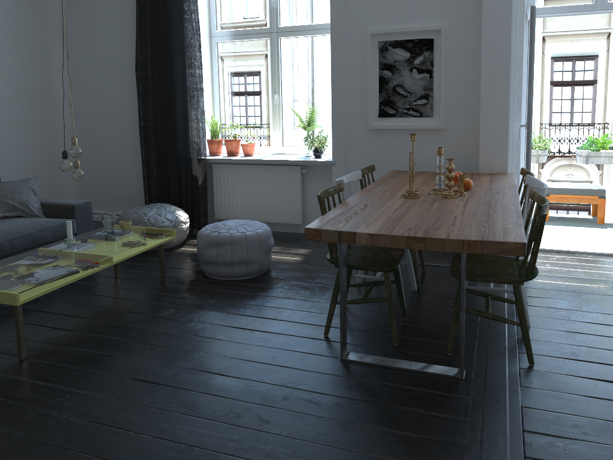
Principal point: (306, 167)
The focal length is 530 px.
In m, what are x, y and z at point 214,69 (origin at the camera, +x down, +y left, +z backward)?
(-1.10, 1.03, -5.91)

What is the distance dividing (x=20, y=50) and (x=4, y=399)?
4.03m

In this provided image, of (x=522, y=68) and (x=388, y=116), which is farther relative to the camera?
(x=388, y=116)

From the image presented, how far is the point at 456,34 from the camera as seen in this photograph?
454 cm

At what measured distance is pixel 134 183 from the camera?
19.4ft

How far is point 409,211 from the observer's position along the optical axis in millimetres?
2968

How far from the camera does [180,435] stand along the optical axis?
214 centimetres

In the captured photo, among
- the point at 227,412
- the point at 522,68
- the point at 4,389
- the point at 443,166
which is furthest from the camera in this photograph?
the point at 443,166

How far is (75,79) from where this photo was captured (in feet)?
19.7

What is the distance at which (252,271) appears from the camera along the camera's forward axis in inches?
158

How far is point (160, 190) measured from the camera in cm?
563

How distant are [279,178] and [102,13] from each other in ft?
8.90

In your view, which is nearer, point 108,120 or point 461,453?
point 461,453

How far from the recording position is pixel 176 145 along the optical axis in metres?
5.51

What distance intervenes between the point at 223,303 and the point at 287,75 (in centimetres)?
284

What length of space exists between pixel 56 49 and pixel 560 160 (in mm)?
10520

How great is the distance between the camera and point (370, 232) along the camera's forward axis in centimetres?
251

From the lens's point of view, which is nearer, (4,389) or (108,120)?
(4,389)

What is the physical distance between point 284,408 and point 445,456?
27.9 inches

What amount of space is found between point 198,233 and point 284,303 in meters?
1.02

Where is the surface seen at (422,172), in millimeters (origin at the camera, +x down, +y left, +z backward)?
(44, -996, -4533)

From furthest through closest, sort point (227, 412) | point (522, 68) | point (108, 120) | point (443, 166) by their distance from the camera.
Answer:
point (108, 120), point (443, 166), point (522, 68), point (227, 412)

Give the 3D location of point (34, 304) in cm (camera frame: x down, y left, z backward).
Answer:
(93, 185, -358)
